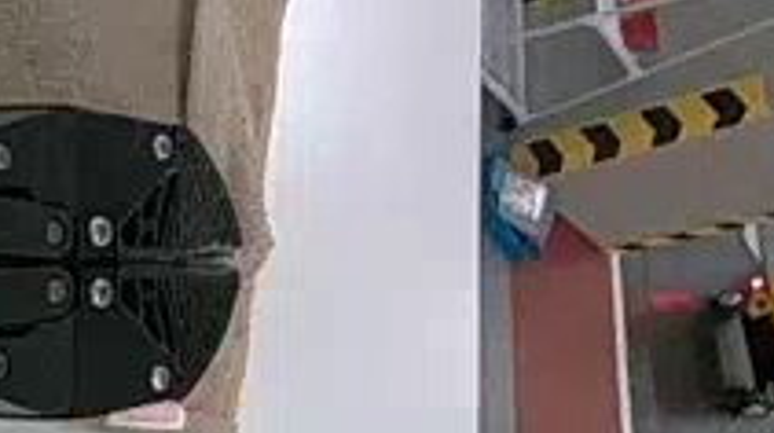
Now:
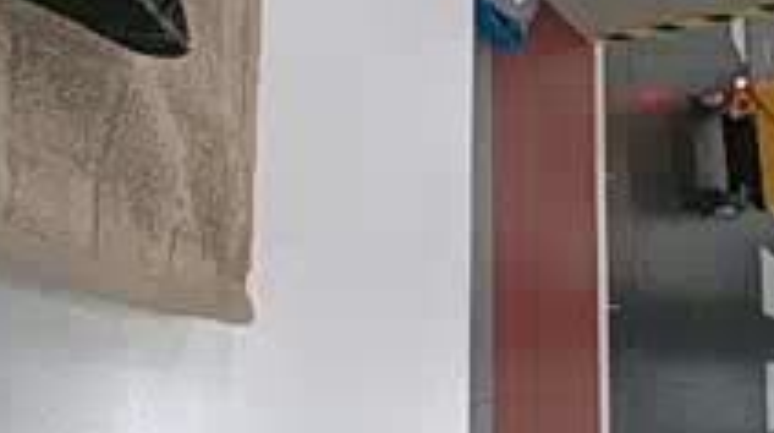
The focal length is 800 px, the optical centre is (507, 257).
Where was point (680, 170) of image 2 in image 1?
[704, 371]
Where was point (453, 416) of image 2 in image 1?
out of view
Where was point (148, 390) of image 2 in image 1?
out of view
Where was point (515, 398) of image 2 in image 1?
out of view
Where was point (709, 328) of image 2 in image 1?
out of view
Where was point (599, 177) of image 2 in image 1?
[622, 382]
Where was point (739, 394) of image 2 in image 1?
out of view
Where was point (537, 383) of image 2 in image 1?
out of view
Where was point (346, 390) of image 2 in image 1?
out of view
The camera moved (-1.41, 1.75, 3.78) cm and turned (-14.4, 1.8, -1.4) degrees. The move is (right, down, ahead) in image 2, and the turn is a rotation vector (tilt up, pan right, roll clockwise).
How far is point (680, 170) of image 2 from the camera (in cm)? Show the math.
In image 1: (704, 371)
Lens distortion: small
With the camera's turn undone = (704, 371) rotated by (14.4, -1.8, 1.4) degrees = (676, 173)
Parallax in x = 676 − 680 = -4 px, too small to triangulate
Depth ≈ 434.7 cm
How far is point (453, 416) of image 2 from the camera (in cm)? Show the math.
In image 1: out of view, so can't triangulate
Depth ≈ 43.6 cm
